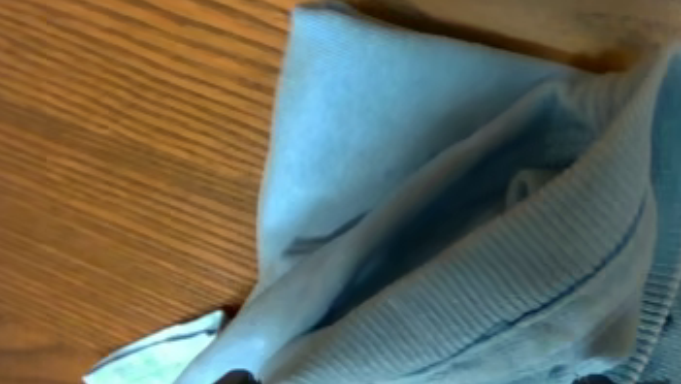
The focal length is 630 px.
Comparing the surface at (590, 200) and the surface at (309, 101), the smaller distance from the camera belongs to the surface at (590, 200).
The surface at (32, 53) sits 0.213 m from the camera.
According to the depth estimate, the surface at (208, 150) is 0.198 m from the camera.
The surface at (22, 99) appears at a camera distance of 0.221 m.
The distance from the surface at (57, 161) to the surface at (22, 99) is 0.023 m.
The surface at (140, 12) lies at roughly 0.191 m from the camera.
